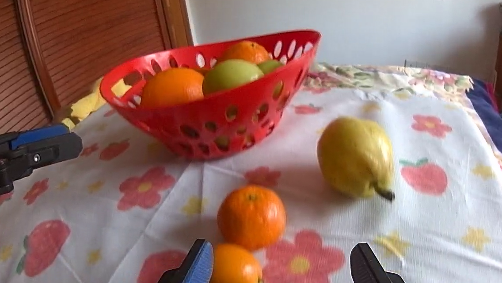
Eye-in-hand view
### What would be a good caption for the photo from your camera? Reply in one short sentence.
Fruit sits in and around a red basket on a patterned tablecloth.

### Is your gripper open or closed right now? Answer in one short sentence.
My gripper is open, with a gap between its two fingers.

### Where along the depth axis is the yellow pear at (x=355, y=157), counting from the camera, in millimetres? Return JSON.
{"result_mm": 185}

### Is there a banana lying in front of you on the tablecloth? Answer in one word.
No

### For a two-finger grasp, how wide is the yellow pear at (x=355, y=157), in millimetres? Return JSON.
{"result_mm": 58}

